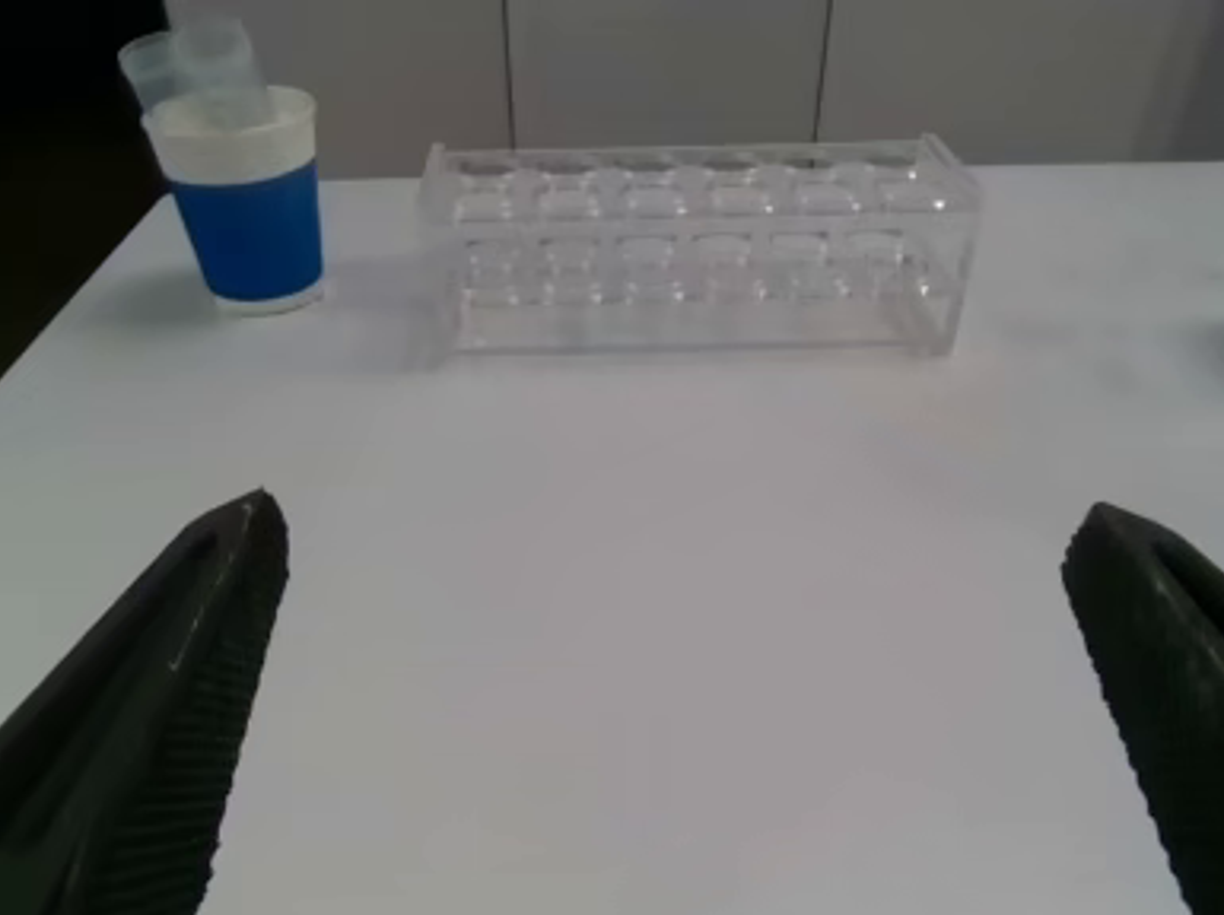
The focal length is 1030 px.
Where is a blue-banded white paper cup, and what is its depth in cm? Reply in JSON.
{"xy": [240, 173], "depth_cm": 45.9}
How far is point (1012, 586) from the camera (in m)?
0.34
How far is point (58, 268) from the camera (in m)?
2.39
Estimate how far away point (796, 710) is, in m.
0.30
